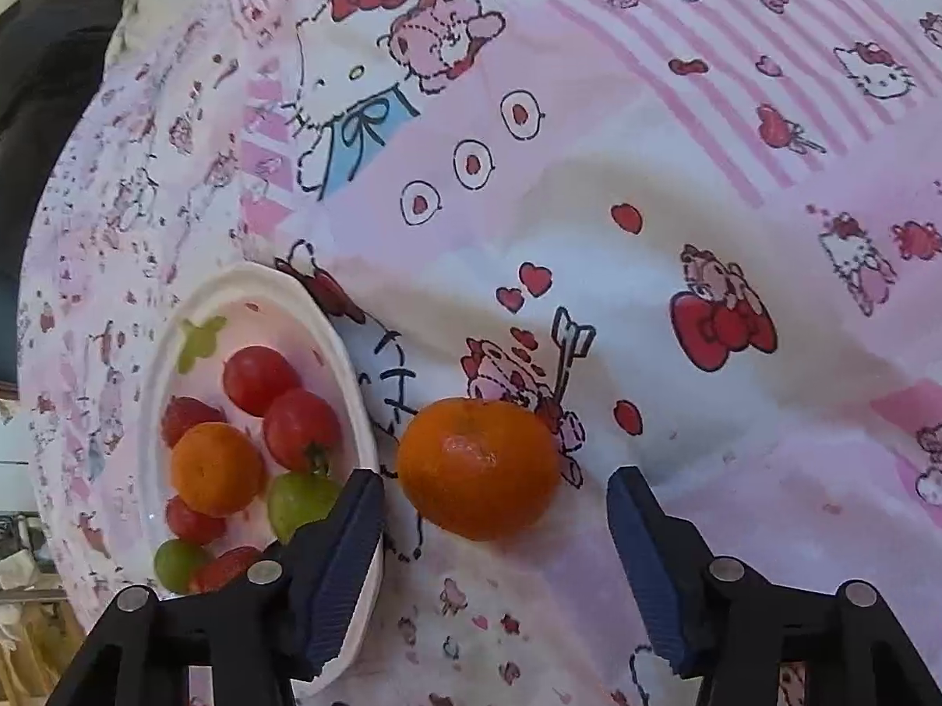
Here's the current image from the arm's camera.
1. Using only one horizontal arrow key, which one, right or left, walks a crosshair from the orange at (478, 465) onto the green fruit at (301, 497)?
left
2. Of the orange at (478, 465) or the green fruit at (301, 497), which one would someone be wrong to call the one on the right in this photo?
the green fruit
